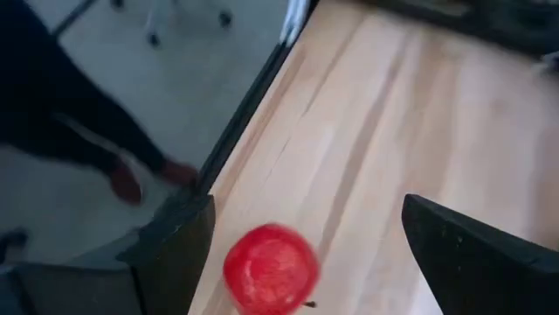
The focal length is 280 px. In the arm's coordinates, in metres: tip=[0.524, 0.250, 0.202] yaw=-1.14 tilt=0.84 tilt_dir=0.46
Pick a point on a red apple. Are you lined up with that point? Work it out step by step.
Red apple: at (272, 266)
Spot straight below the gripper: (299, 257)
Gap right in the image ≈ -0.021 m
Gap up in the image ≈ -0.007 m
Image right, in the arm's axes = (cos(yaw), sin(yaw)) = (cos(-1.14), sin(-1.14)) = (0.418, -0.909)
Image up, in the arm's axes = (-sin(yaw), cos(yaw)) = (0.909, 0.418)
Move = gap right × image right + gap up × image up = -0.021 × (0.418, -0.909) + (-0.007) × (0.909, 0.418) = (-0.015, 0.016) m
New position = tip + move = (0.524, 0.250) + (-0.015, 0.016) = (0.509, 0.266) m
Length of the move = √((-0.015)² + 0.016²) = 0.022 m
Lined up (within 0.02 m)? 0.022 ≥ 0.02, so no
